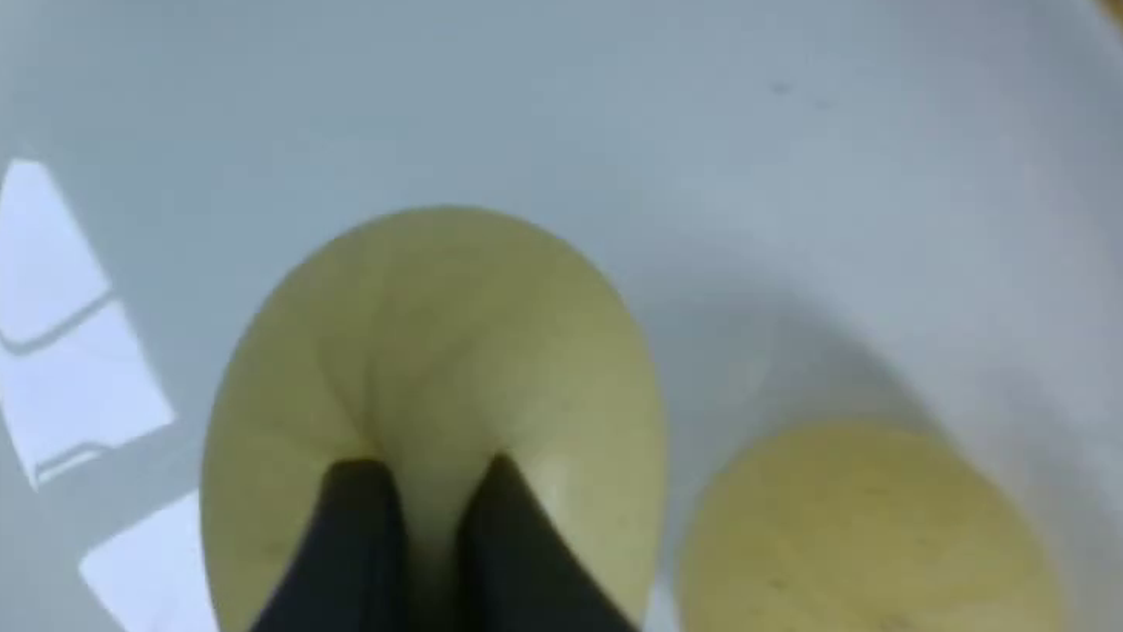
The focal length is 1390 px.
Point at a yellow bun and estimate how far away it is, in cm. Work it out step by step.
Location: (864, 575)
Edge pixels: (678, 577), (1052, 577)
Apparent span = 1052 − 678 = 374 px
Physical span ≈ 5.5 cm
Depth = focal length × physical span / apparent span = 1390 × 5.5 / 374 = 20.4 cm
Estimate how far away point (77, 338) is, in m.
0.291
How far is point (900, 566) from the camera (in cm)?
20.1
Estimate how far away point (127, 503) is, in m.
0.287
